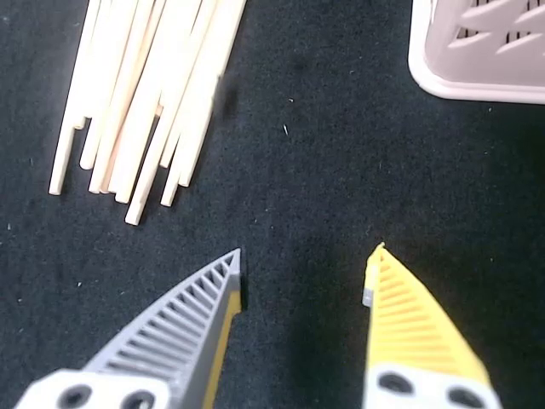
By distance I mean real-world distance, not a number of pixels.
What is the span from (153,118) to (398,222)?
119 millimetres

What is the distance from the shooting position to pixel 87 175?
184 millimetres

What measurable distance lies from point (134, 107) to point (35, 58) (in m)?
0.07

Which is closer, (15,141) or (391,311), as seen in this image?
(391,311)

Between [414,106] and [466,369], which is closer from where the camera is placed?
[466,369]

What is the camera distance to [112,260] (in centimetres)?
17.0

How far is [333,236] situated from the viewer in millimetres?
157

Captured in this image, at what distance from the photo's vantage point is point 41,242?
179mm

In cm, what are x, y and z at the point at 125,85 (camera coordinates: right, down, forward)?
(-6.7, -5.6, 19.0)

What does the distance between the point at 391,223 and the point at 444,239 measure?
0.067 ft

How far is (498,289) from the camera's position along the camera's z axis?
142 mm

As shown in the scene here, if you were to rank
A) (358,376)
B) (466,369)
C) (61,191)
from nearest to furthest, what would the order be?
(466,369), (358,376), (61,191)

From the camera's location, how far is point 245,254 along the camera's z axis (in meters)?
0.16

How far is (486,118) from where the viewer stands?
0.526ft

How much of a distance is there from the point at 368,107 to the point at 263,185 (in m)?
0.06

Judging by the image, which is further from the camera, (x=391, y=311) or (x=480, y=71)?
(x=480, y=71)

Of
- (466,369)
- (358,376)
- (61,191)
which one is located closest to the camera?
(466,369)

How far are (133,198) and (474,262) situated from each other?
5.57 inches

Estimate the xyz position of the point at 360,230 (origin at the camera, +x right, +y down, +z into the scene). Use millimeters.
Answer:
(39, 12, 156)

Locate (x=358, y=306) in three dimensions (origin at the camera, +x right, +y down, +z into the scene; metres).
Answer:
(0.036, 0.041, 0.148)

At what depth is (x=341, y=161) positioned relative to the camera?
0.17 m

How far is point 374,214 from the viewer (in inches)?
6.17

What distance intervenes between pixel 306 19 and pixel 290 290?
129 mm
